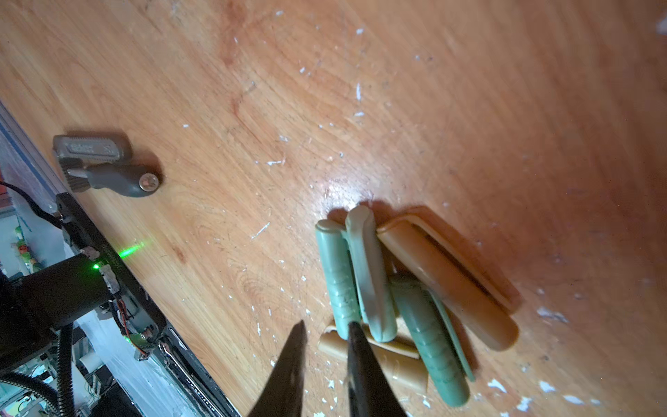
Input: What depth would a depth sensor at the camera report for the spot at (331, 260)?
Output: about 107 millimeters
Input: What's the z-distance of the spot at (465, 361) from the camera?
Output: about 99 millimeters
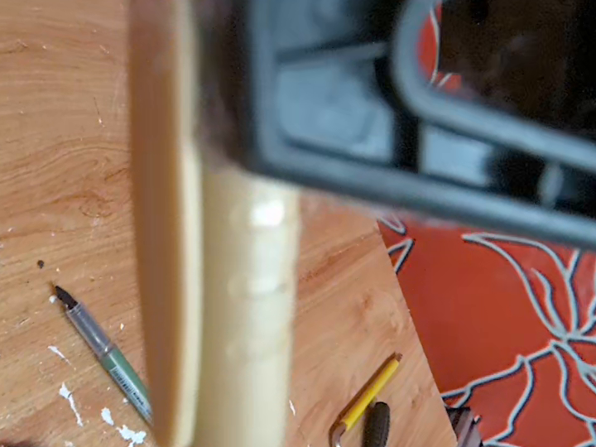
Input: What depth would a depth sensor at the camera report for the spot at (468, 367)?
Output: about 769 millimeters
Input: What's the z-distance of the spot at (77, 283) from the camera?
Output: about 294 millimeters
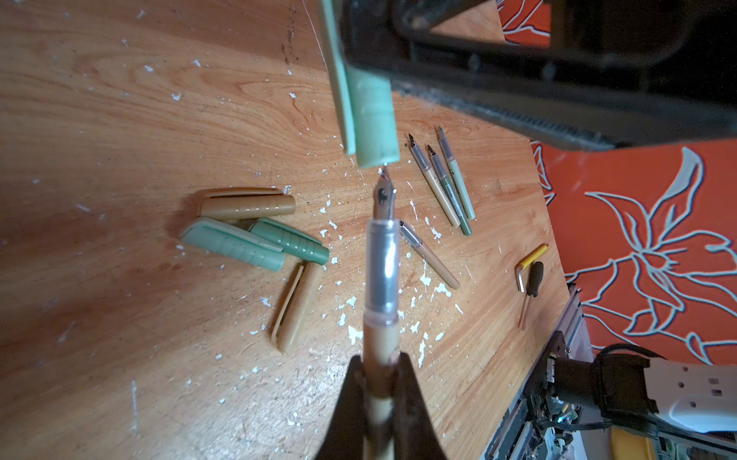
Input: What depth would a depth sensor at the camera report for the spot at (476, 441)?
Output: about 290 millimeters
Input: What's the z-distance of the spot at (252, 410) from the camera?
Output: about 156 millimeters
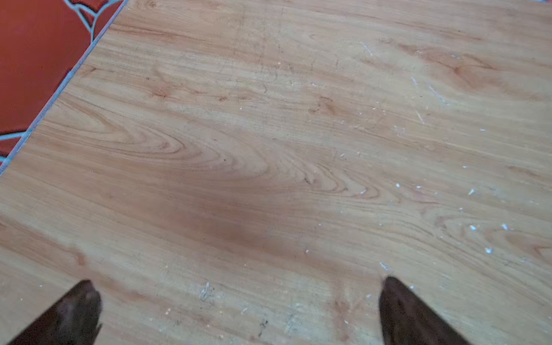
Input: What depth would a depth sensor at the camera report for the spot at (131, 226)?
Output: about 241 millimeters
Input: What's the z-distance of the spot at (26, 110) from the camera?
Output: about 292 millimeters
